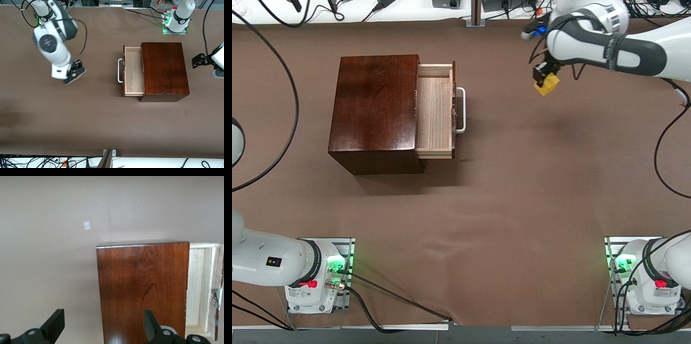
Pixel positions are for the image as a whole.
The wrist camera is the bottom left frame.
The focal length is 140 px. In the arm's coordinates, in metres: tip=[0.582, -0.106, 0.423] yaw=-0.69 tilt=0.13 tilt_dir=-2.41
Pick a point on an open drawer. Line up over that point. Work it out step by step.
Open drawer: at (202, 285)
Where the gripper would land: (110, 266)
Error right in the picture: about 0.318 m
Error up in the picture: about -0.092 m
Picture right, in the arm's axes = (cos(yaw), sin(yaw)) = (cos(-0.69), sin(-0.69)) = (0.771, -0.637)
Picture up, in the arm's axes = (-sin(yaw), cos(yaw)) = (0.637, 0.771)
Move = error right * picture right + error up * picture up = 0.318 * (0.771, -0.637) + (-0.092) * (0.637, 0.771) = (0.187, -0.273) m
Target = tip + move = (0.582, -0.106) + (0.187, -0.273) = (0.769, -0.379) m
Length of the move = sqrt(0.187^2 + (-0.273)^2) = 0.331 m
Lined up to begin with (within 0.02 m)? 0.331 >= 0.02, so no
